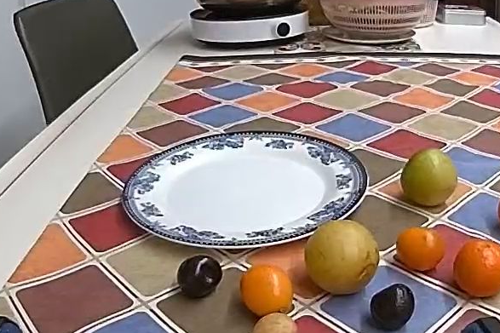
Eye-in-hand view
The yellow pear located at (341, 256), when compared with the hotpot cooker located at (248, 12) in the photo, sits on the right.
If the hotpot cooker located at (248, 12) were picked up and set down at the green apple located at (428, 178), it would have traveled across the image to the right.
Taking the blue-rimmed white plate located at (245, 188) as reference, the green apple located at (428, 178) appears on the right side in the photo.
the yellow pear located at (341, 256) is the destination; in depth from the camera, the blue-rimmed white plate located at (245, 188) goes closer
